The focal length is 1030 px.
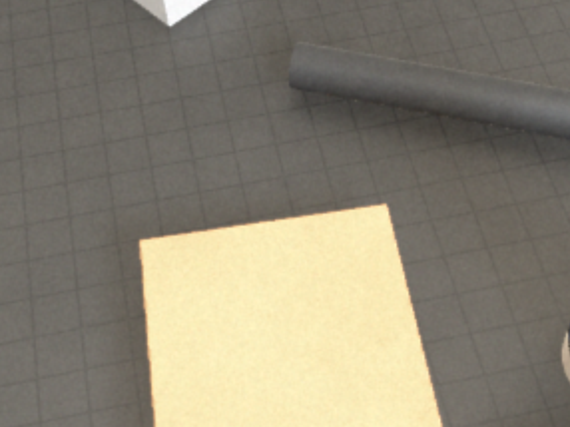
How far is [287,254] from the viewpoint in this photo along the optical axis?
18.15 inches

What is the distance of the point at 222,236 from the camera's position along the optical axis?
469 millimetres

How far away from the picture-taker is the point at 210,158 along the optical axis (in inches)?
20.89

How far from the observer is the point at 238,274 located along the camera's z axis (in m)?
0.456

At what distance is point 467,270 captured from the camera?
48.3cm

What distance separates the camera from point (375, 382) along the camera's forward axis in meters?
0.421

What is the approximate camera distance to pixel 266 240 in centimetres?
46.6

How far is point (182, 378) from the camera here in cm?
42.7

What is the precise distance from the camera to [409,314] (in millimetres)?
440
